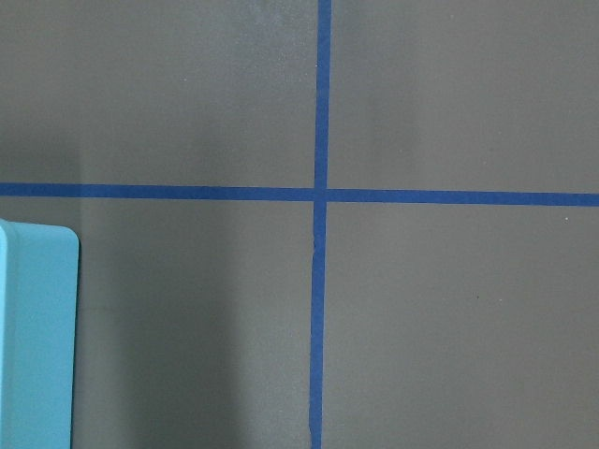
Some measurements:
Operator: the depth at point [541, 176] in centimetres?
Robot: 35.1
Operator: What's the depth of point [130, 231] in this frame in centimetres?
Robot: 34.1
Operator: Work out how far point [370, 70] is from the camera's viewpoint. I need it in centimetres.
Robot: 34.5
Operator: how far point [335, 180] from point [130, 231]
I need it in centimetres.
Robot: 16.7
